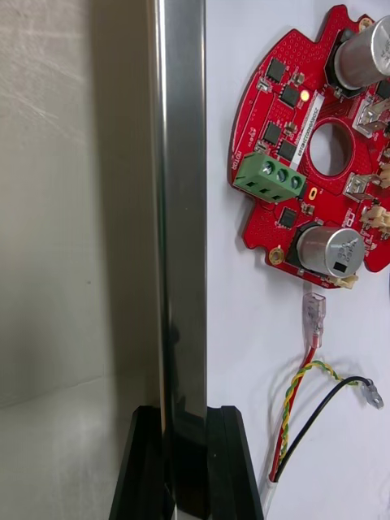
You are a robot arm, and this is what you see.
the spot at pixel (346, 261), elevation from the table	2.2 centimetres
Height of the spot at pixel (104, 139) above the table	0.0 centimetres
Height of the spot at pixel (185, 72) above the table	2.6 centimetres
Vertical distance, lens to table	9.2 centimetres
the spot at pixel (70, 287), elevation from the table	0.0 centimetres
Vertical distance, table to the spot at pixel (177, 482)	2.8 centimetres
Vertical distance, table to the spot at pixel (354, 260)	2.2 centimetres
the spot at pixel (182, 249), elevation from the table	2.6 centimetres
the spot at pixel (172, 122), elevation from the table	2.5 centimetres
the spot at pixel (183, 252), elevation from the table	2.6 centimetres
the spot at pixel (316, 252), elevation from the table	1.6 centimetres
